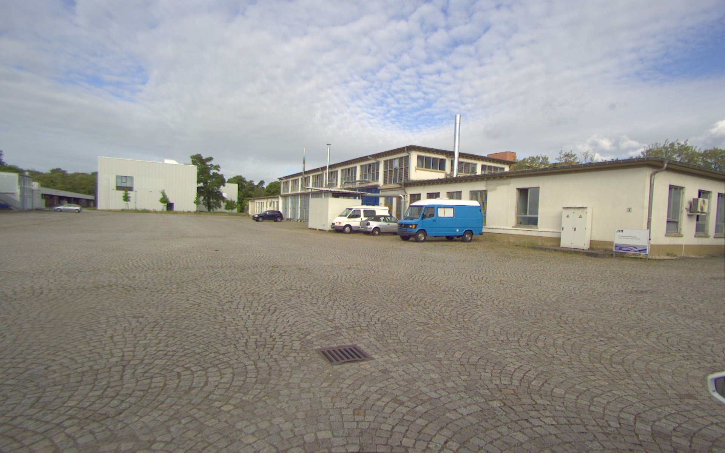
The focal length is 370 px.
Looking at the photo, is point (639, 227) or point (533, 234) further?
point (533, 234)

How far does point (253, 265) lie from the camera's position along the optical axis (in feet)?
30.8

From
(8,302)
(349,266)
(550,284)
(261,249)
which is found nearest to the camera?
(8,302)

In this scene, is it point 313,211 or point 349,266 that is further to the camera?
point 313,211

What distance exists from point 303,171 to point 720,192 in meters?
47.0

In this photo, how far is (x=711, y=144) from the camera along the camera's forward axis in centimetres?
5296

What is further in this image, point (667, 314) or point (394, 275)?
point (394, 275)

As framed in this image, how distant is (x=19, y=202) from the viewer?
60585 mm

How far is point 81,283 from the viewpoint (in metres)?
6.87

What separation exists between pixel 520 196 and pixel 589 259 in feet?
33.1

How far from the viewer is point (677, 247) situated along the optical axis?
18.7 metres

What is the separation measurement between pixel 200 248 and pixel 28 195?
77.0 metres

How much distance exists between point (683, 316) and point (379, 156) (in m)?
32.4

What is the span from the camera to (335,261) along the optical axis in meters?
11.0

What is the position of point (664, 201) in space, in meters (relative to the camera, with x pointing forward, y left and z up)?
(18.13, -14.59, 1.31)

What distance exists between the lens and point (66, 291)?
638 centimetres

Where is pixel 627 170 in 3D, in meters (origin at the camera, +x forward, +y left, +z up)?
(17.21, -12.11, 2.64)

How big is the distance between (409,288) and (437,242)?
11082 millimetres

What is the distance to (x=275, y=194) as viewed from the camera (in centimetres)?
6873

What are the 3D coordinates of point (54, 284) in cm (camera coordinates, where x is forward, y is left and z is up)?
(663, 554, -95)

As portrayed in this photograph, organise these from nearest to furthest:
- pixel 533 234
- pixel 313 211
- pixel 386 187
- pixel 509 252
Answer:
1. pixel 509 252
2. pixel 533 234
3. pixel 313 211
4. pixel 386 187

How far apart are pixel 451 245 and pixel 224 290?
1201cm

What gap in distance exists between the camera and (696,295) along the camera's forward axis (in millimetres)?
7911
